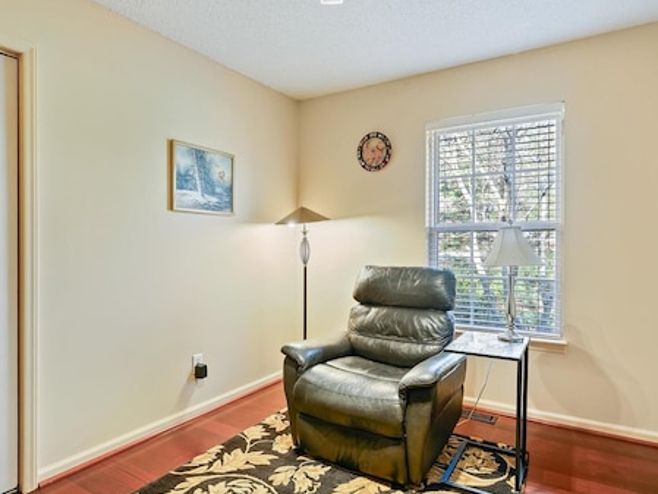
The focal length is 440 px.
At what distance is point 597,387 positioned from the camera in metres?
2.79

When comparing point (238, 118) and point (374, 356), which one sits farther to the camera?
point (238, 118)

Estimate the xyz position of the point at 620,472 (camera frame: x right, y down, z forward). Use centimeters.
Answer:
(151, 117, 233)

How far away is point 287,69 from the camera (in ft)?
10.8

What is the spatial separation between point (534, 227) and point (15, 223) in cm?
304

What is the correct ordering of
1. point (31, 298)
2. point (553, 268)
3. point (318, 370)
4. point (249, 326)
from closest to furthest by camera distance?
point (31, 298), point (318, 370), point (553, 268), point (249, 326)

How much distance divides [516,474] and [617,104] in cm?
223

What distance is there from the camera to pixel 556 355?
291 cm

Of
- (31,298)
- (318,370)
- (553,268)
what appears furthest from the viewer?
(553,268)

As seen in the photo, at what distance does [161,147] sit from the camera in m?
2.74

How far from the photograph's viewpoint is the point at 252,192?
349 cm

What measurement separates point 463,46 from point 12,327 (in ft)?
10.1

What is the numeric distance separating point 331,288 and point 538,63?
226 cm

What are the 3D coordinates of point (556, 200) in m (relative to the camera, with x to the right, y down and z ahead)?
(1.50, -0.31, 2.95)

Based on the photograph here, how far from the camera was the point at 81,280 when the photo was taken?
2314mm

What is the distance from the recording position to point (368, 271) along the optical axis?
3083mm

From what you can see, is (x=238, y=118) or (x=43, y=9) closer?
(x=43, y=9)

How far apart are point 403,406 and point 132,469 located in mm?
1469

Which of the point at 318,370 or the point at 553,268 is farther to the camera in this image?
the point at 553,268

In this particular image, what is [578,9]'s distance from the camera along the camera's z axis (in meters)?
2.46

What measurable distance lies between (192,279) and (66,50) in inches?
59.6

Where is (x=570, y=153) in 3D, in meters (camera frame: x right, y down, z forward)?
(1.56, -0.61, 2.87)

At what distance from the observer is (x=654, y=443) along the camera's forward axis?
264 centimetres
